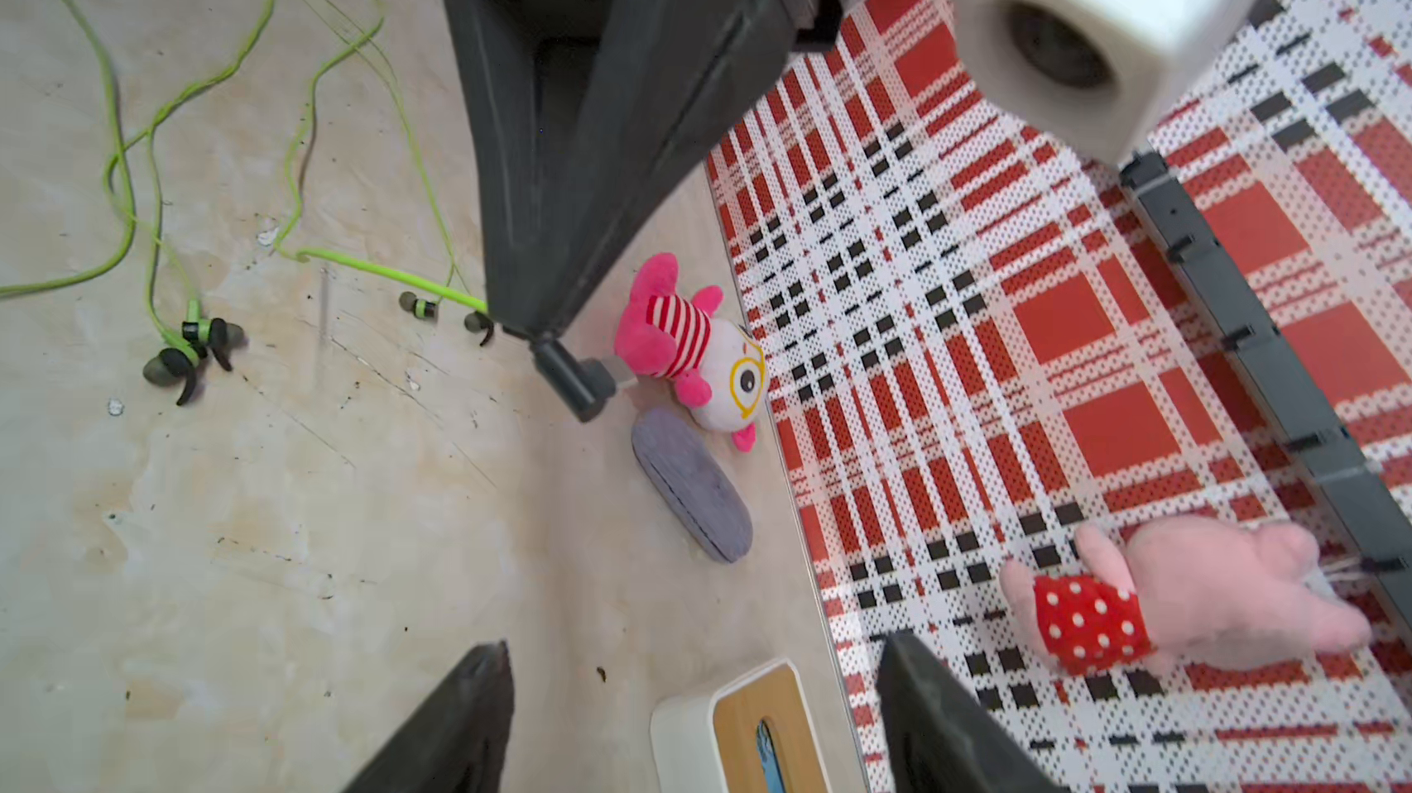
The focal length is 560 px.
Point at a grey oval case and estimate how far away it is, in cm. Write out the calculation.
Position in the image: (692, 496)
Edges: (645, 411), (742, 557)
Apparent size = √((742 - 645)² + (557 - 411)²) = 175 px
Actual size ≈ 15.7 cm
Distance = focal length · actual size / apparent size = 560 · 15.7 / 175 = 50.2 cm
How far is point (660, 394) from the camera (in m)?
0.581
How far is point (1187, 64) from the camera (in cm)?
6.8
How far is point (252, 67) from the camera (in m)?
0.383
